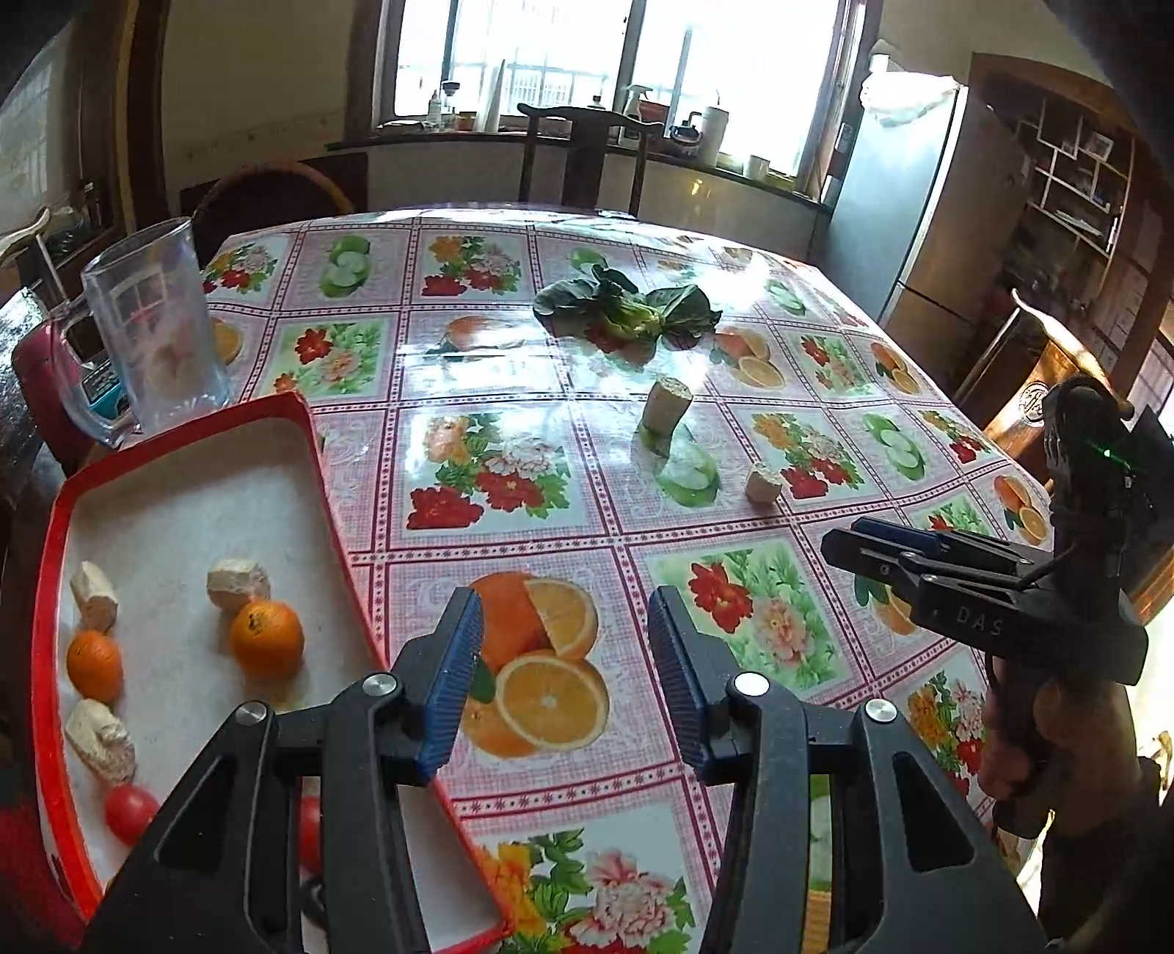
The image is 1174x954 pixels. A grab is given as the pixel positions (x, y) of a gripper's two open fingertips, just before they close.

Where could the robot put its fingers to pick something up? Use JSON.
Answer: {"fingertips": [[613, 335], [642, 299]]}

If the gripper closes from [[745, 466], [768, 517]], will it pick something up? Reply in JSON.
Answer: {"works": true}

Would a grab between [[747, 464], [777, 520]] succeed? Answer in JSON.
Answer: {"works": true}

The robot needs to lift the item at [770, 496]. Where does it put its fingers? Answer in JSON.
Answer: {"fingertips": [[732, 472], [787, 510]]}

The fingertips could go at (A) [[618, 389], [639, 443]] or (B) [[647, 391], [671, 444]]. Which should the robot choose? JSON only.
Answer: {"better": "B", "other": "slips"}

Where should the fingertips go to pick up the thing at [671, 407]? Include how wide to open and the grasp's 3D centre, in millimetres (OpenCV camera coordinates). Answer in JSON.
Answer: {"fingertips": [[630, 402], [696, 428]], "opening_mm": 50, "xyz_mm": [70, -46, 310]}

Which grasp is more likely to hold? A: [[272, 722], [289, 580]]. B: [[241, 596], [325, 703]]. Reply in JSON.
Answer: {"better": "A", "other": "blocked"}

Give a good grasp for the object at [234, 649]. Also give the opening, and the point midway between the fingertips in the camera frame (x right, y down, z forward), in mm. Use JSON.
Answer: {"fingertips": [[258, 707], [293, 591]], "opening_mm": 59, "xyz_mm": [-129, 74, 162]}

